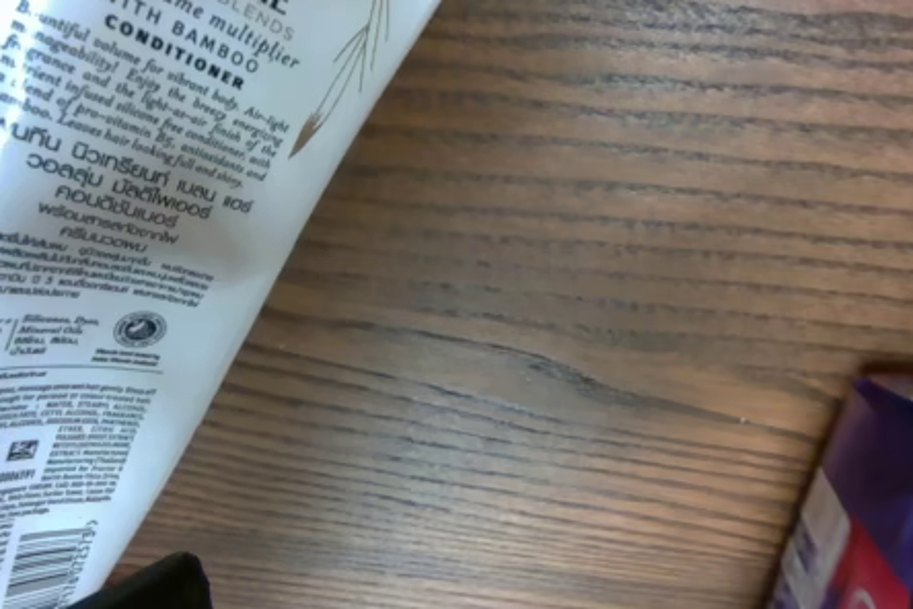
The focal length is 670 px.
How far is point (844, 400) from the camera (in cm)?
17.1
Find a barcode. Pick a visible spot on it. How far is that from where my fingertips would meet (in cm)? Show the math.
Where the fingertips would meet: pixel (540, 591), depth ≈ 9.5 cm
Barcode: pixel (42, 579), depth ≈ 13.2 cm
Ahead = object depth - fingertip depth = 13.2 - 9.5 = 3.7 cm
Right of the fingertips ≈ -10.0 cm
Down from the fingertips ≈ 1.1 cm
Straight-line distance = √(ahead² + right² + down²) = √(3.7² + (-10.0)² + 1.1²) = 10.7 cm
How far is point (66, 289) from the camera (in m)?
0.104
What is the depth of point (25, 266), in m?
0.098
